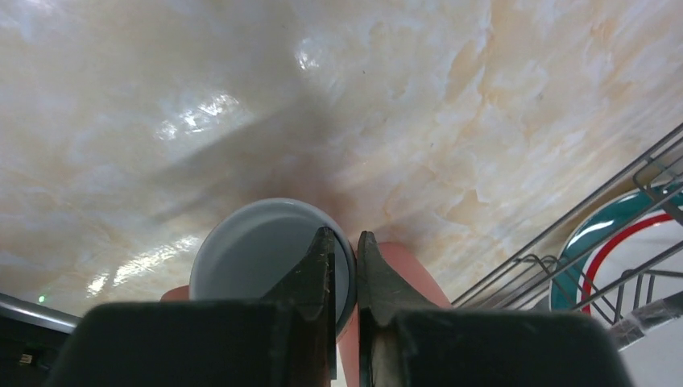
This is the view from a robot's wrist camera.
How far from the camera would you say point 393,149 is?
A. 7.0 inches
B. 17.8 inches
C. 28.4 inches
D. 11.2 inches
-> A
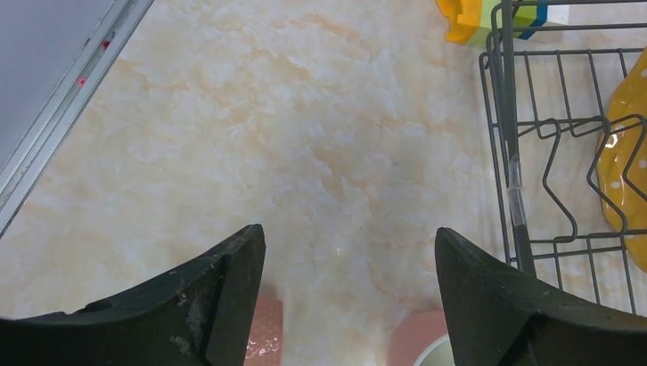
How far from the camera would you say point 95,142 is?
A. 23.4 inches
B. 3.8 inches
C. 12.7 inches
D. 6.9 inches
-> C
